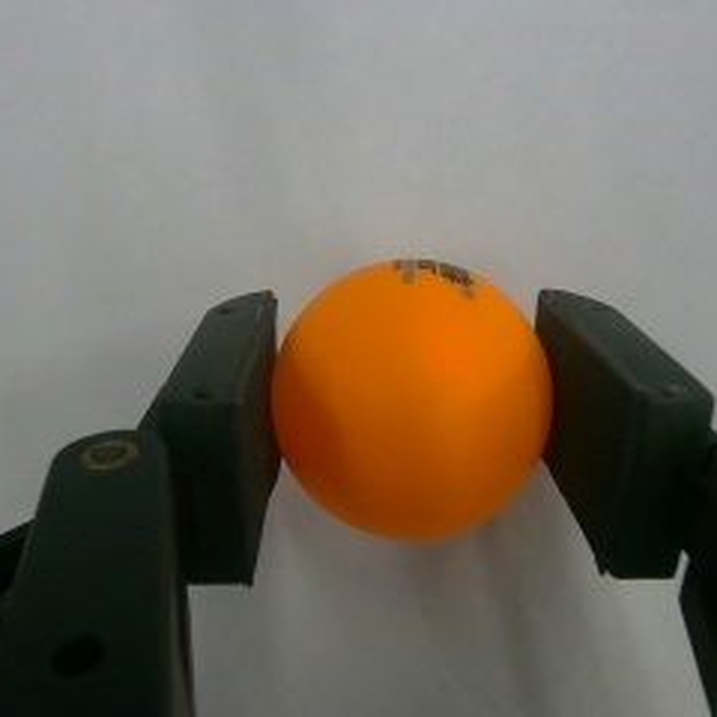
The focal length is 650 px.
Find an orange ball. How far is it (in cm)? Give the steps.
Pixel: (410, 377)
Endpoints: (273, 398), (551, 398)
Size in pixels = 551 - 273 = 278 px
Physical size ≈ 4.0 cm
Depth = focal length * physical size / size in pixels = 650 * 4.0 / 278 = 9.4 cm
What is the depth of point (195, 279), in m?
0.123
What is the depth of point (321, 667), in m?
0.110
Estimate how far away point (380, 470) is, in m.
0.087
